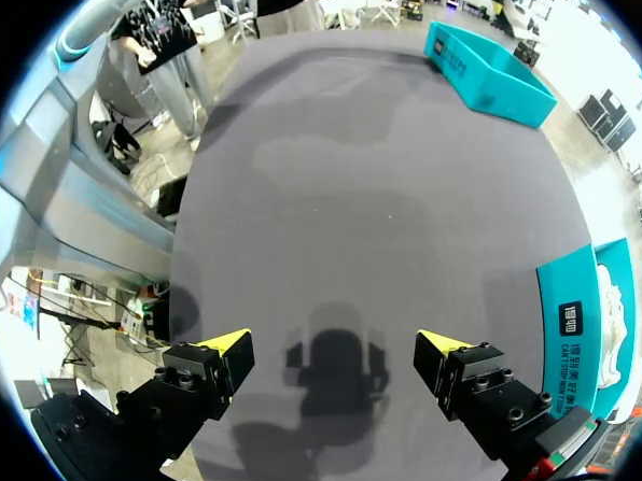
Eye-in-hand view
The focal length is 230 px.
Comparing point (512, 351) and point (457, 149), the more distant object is point (457, 149).
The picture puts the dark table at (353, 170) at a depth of 35.7cm.
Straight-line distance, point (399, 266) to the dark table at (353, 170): 17.1cm.
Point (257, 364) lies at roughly 26.8cm from the camera.
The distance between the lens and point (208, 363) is 6.6cm.
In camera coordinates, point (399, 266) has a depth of 29.9cm.
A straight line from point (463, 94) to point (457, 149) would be 22.7cm long.
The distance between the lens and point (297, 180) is 35.9cm.
